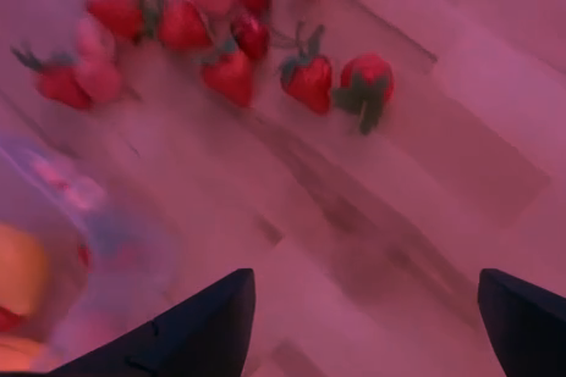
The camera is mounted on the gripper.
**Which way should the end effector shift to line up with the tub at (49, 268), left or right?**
left

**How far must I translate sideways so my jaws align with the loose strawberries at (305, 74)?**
left: 3.0cm

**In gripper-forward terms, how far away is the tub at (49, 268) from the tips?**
15.5cm

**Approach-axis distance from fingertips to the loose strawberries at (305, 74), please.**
14.3cm

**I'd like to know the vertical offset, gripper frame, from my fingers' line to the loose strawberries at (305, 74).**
up: 5.2cm

